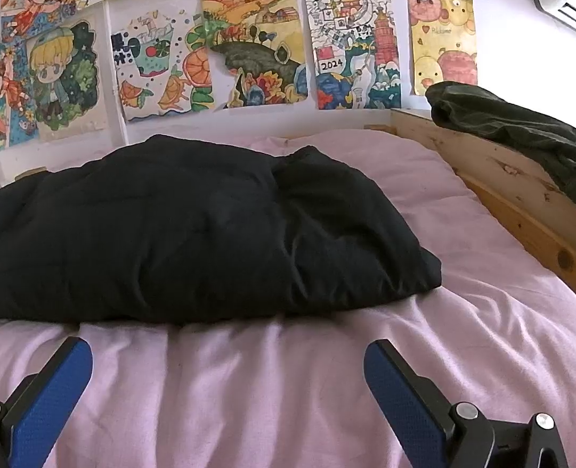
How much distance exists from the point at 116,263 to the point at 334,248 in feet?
0.50

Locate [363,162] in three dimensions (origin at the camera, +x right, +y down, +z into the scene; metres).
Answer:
(0.136, -0.125, 0.565)

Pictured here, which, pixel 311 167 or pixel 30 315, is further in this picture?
pixel 311 167

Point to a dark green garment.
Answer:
(543, 147)

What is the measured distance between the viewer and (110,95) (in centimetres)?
74.5

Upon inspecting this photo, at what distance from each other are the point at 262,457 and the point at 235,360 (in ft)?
0.24

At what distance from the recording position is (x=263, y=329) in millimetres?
230

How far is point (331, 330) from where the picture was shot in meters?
0.23

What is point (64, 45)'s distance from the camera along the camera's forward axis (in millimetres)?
653

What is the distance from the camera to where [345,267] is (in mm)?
222

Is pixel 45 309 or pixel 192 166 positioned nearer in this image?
pixel 45 309

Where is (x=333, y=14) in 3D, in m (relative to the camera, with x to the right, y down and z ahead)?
(0.149, -0.587, 0.736)

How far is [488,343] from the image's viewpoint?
18.4 centimetres

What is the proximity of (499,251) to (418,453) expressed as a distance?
1.035 feet

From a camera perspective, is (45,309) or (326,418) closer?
(326,418)

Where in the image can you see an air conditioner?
(575, 3)

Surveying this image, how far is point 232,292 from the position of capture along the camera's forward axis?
0.21 m

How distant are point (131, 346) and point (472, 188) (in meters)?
0.53

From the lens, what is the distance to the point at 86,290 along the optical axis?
0.20 meters
